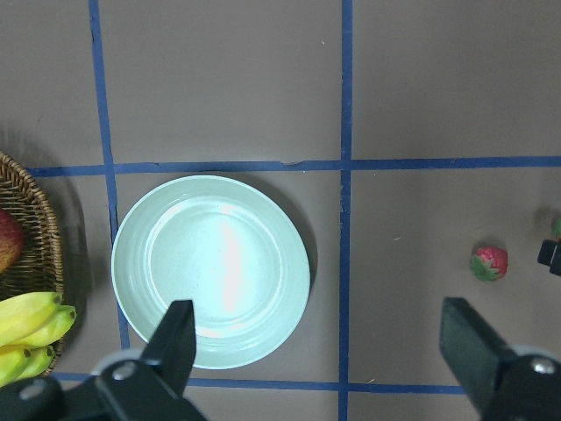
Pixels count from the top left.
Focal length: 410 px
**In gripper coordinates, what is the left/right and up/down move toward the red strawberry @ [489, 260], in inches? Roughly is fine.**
right by 7, down by 2

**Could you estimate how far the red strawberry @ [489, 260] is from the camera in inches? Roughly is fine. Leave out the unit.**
15

